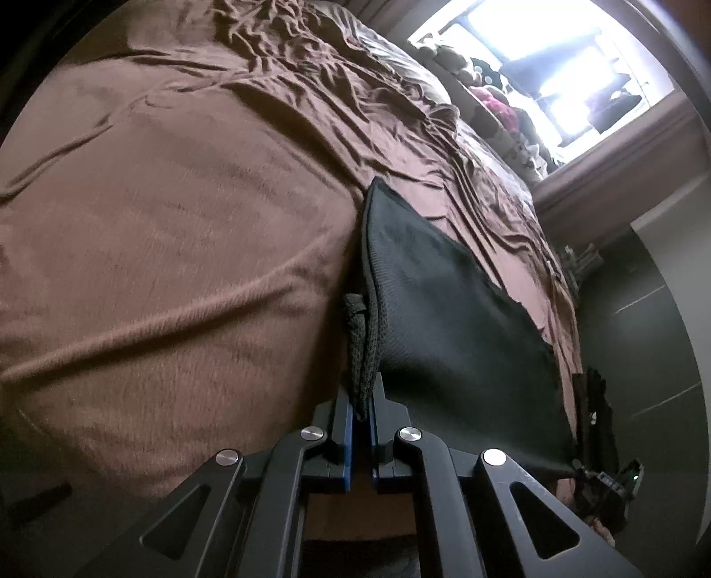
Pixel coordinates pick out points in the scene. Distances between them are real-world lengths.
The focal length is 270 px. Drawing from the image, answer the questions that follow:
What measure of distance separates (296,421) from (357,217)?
0.20 metres

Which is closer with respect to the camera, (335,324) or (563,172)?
(335,324)

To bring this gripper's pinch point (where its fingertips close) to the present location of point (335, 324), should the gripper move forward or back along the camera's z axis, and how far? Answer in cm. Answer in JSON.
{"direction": "forward", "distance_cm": 5.8}

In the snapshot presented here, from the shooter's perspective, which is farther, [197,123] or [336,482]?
[197,123]

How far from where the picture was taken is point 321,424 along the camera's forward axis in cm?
8.6

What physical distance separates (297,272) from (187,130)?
0.18 metres

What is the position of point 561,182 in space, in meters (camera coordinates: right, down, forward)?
(1.184, -0.720, 1.122)

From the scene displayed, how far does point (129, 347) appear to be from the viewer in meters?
0.10

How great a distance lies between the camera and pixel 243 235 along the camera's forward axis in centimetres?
17.2

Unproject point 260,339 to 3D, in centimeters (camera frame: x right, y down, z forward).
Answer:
(-5.5, 1.9, 15.0)

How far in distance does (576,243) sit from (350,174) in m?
1.82

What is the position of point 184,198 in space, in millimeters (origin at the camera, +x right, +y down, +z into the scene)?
(-122, -76, 153)

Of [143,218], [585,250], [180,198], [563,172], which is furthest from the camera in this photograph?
[585,250]

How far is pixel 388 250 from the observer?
236 millimetres

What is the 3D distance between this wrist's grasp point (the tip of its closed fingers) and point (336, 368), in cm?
4.5

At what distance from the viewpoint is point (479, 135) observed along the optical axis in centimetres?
121.2

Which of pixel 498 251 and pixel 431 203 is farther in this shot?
pixel 498 251

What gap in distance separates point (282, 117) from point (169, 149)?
15.3 centimetres

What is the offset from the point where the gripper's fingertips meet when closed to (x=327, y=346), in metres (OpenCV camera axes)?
(-0.019, -0.009, 0.046)

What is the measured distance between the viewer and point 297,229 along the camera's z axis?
0.21 metres

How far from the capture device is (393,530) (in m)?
0.14

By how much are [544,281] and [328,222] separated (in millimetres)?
736

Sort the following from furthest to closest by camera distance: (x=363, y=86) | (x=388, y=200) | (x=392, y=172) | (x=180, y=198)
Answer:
(x=363, y=86) → (x=392, y=172) → (x=388, y=200) → (x=180, y=198)

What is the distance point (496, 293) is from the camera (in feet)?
1.24

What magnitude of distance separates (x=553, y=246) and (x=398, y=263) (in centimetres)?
172.1

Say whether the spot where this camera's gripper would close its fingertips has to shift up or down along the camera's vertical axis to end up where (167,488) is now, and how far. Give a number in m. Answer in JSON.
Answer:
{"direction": "down", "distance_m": 0.051}

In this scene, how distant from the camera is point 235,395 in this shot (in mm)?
128
